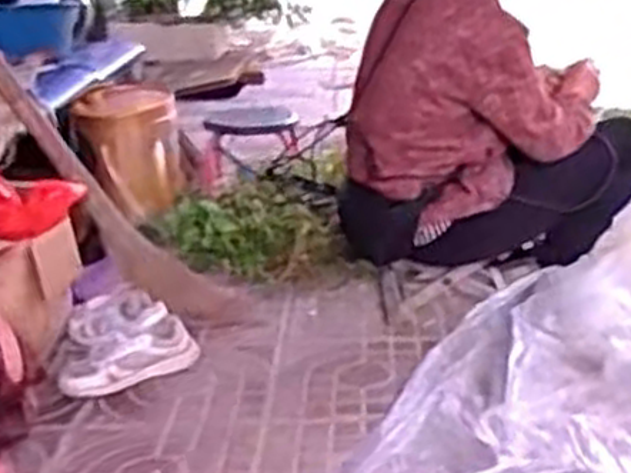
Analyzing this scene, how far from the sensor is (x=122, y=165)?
2.475 metres

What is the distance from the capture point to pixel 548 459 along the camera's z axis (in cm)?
136.8

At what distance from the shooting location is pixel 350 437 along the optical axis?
150.0cm

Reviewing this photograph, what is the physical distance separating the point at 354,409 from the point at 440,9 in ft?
2.213

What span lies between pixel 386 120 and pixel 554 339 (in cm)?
47.2

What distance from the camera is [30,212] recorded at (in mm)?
1804

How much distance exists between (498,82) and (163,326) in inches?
27.50

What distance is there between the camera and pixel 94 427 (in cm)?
158.3

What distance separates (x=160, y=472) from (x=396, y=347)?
516mm

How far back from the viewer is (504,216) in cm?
177.0

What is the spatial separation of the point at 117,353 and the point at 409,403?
1.571ft

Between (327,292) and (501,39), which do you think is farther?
(327,292)

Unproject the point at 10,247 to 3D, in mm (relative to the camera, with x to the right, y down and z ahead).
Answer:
(-487, 19, 1666)

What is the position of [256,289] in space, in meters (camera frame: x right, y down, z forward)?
(-0.117, 0.106, 2.055)

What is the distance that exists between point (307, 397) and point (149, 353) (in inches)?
10.67

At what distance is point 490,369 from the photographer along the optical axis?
162.7cm

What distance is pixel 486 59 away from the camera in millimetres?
1698

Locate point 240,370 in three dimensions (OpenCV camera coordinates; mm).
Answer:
(-127, 230, 1757)

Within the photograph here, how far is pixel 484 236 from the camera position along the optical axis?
1.792 meters
